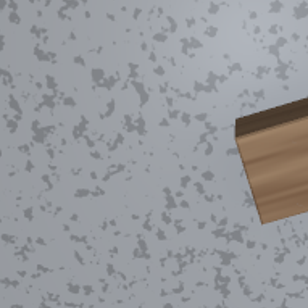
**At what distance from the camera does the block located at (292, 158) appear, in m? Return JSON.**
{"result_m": 0.203}

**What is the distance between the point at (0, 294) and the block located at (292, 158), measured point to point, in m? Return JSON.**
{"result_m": 0.158}

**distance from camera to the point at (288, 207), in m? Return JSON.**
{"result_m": 0.208}

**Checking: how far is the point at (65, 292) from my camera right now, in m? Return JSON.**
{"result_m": 0.275}

